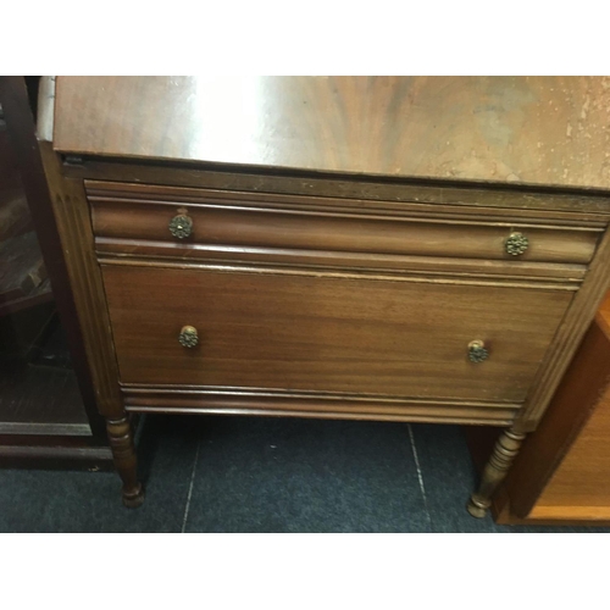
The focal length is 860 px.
The object referred to as the upper drawer at (323, 231) is roughly 690 millimetres long.
